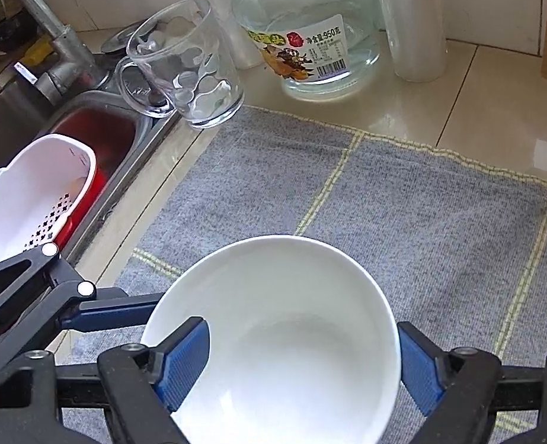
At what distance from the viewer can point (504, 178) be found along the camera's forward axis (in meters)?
0.259

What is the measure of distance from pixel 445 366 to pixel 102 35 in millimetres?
715

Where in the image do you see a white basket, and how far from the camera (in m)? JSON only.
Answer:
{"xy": [31, 200], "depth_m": 0.508}

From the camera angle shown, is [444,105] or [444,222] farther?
[444,105]

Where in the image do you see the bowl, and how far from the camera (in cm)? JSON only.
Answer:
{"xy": [291, 336], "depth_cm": 16.6}

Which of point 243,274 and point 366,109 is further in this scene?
point 366,109

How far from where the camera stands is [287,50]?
1.035 feet

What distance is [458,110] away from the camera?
307 millimetres

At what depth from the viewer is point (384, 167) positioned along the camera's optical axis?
0.295m

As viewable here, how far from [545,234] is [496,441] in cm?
12.8

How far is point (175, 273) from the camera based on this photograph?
0.313m

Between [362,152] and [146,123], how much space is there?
236mm

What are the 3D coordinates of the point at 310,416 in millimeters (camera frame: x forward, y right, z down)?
(151, 13, 72)

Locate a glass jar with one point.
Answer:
[309, 28]

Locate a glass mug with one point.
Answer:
(179, 70)

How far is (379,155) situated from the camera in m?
0.303

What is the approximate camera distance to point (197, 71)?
13.40 inches

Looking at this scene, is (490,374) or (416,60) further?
(416,60)

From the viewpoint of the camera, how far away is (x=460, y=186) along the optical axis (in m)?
0.267

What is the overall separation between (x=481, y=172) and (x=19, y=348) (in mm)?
279

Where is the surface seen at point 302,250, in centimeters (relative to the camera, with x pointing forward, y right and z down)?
(15.8, 1.0, 1.0)
